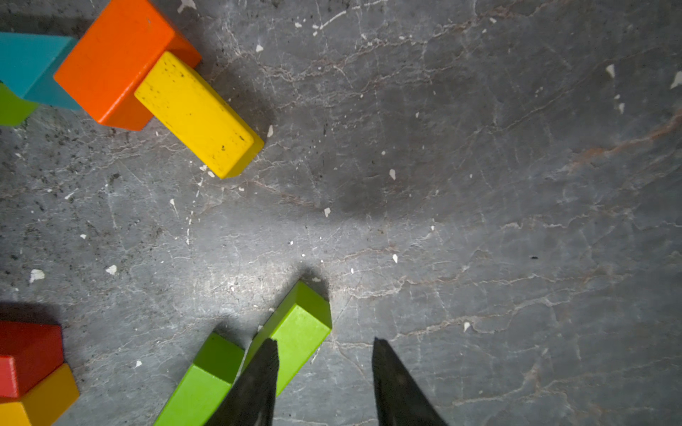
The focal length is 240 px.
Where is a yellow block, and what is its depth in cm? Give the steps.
Pixel: (173, 92)
Edge pixels: (177, 138), (219, 95)
Apparent size = sqrt((219 - 177)**2 + (138 - 95)**2) = 60 px
Actual size ~ 3.0 cm
Depth = focal length * actual size / apparent size = 240 * 3.0 / 60 = 12.0 cm
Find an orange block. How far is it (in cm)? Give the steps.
Pixel: (131, 34)
Edge pixels: (86, 111), (166, 18)
Apparent size = sqrt((166 - 86)**2 + (111 - 18)**2) = 123 px
Actual size ~ 6.0 cm
Depth = focal length * actual size / apparent size = 240 * 6.0 / 123 = 11.7 cm
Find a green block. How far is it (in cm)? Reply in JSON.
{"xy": [299, 324], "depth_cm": 14.8}
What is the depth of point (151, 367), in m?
0.183
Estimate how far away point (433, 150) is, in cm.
16.1
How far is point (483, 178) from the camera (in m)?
0.165
